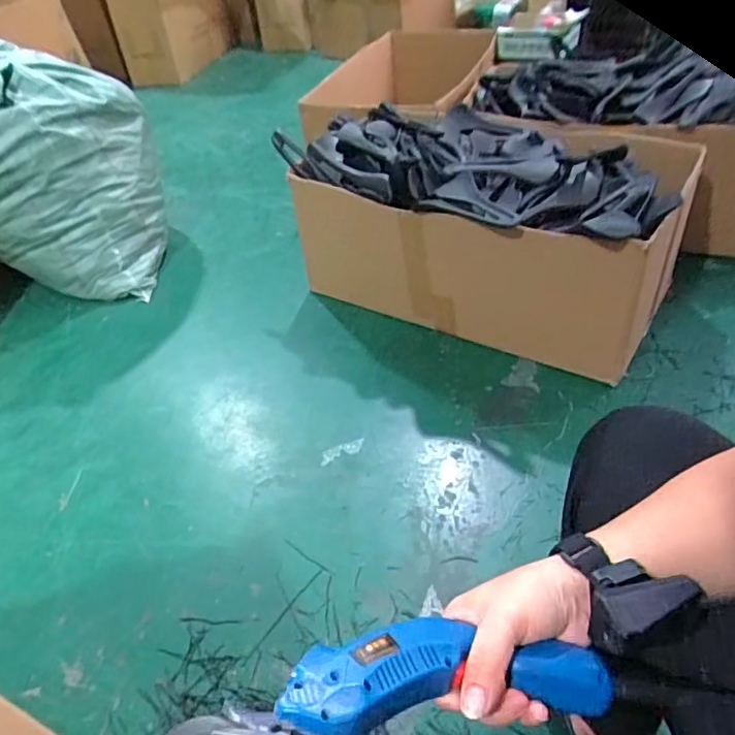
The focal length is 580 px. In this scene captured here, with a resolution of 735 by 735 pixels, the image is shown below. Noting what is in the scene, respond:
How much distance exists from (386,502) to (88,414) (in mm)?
704

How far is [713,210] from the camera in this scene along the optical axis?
1302 mm

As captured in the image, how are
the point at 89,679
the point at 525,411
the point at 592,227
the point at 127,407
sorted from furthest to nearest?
the point at 127,407
the point at 525,411
the point at 592,227
the point at 89,679

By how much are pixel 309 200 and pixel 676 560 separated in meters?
1.045

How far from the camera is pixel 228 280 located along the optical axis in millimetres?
1595

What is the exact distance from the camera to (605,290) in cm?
104.5

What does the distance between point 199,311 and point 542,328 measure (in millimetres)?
866

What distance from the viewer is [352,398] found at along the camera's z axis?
121.7cm

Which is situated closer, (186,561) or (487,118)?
(186,561)

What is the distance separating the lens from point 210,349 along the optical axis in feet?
4.592

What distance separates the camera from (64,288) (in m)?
1.547

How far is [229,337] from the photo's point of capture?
1.415 m

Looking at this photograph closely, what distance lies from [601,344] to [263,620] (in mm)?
789

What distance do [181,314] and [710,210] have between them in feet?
4.205

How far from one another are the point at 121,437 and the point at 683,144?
1317 millimetres

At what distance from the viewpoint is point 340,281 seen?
138.8 cm

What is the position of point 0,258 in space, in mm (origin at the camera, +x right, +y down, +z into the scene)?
(-956, -284, 1512)

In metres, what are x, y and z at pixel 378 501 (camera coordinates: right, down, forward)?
(0.019, 0.234, 1.017)

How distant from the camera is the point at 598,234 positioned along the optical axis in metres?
0.998

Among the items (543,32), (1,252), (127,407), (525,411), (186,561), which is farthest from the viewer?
(543,32)

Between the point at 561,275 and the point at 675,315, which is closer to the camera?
the point at 561,275

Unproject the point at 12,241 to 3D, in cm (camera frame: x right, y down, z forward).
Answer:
(-88.3, -31.5, 144.6)

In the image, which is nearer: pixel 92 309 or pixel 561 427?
pixel 561 427
